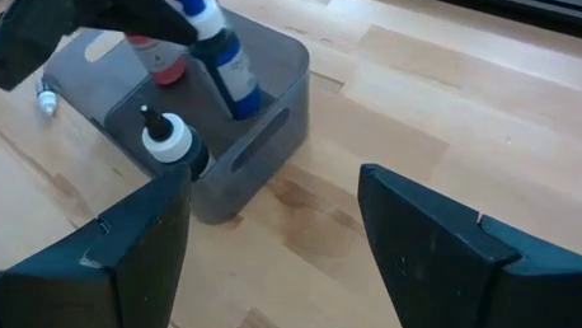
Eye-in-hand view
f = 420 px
- end effector approach offset of the blue-capped bottle at [226, 61]: 178 millimeters
- remaining stroke from the fingertips to the red-topped bottle at [163, 61]: 279 millimeters
- the blue-capped bottle at [226, 61] lateral offset from the jaws: left: 24 millimeters
- lateral move to align with the red-topped bottle at [163, 61]: left: 87 millimeters
